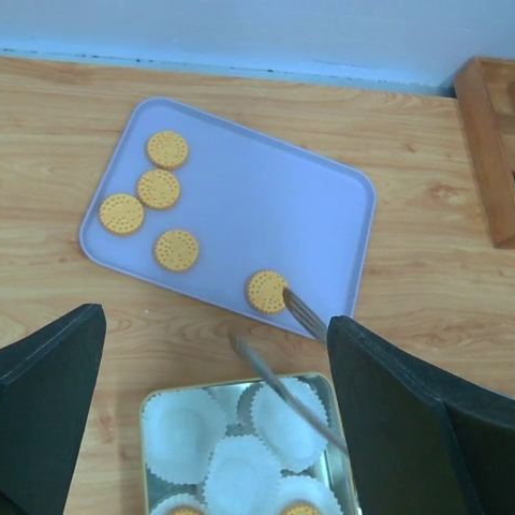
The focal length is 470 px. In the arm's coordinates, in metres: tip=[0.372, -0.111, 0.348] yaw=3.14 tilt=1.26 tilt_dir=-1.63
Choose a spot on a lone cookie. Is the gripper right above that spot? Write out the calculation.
Lone cookie: pixel (266, 292)
Where the gripper would land: (159, 402)
Gap right in the image: about 0.108 m
Gap up in the image: about 0.118 m
Image right, in the arm's axes = (cos(yaw), sin(yaw)) = (cos(3.14), sin(3.14)) = (-1.000, 0.002)
Image up, in the arm's axes = (-sin(yaw), cos(yaw)) = (-0.002, -1.000)
Move = gap right * image right + gap up * image up = 0.108 * (-1.000, 0.002) + 0.118 * (-0.002, -1.000) = (-0.108, -0.118) m
Target = tip + move = (0.372, -0.111) + (-0.108, -0.118) = (0.264, -0.229) m
Distance to move = sqrt((-0.108)^2 + (-0.118)^2) = 0.160 m
Lined up (within 0.02 m)? 0.160 >= 0.02, so no
